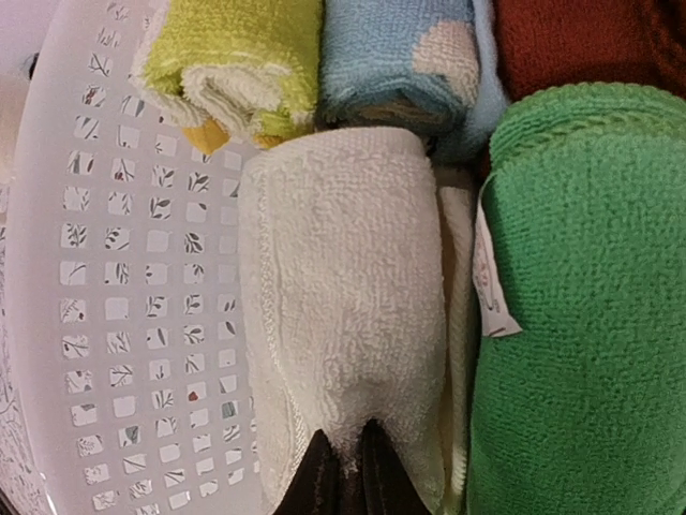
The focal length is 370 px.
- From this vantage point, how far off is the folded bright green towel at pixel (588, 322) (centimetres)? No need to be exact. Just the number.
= 5
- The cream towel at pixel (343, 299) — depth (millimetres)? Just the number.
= 82
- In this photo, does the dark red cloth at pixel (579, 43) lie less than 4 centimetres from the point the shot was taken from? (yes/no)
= no
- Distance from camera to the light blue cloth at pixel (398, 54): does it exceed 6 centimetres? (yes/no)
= yes
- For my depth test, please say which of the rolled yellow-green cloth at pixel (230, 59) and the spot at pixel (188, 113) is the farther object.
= spot at pixel (188, 113)
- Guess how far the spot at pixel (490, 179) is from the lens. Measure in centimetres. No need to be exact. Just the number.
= 7
